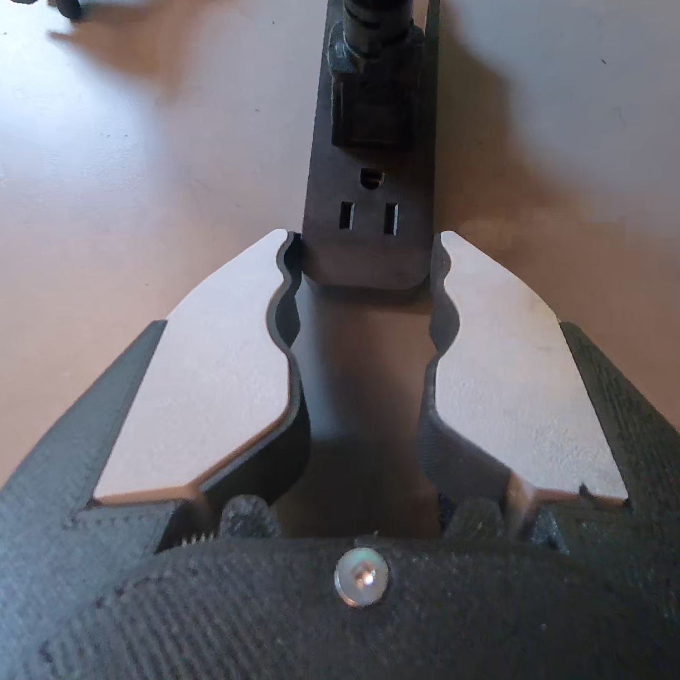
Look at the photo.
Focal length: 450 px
Query: depth from camera for the surface at (582, 369)
(Unit: cm) Format: JSON
Result: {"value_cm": 8.1}
Query: Give me the range from the camera to the surface at (307, 88). (Unit: cm) Format: JSON
Result: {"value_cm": 15.7}
Query: Is the camera more than 4 centimetres away from the surface at (596, 363)? Format: JSON
Result: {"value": true}
Query: Farther one, the surface at (299, 382) or the surface at (404, 630)? Format: JSON
Result: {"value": "surface at (299, 382)"}
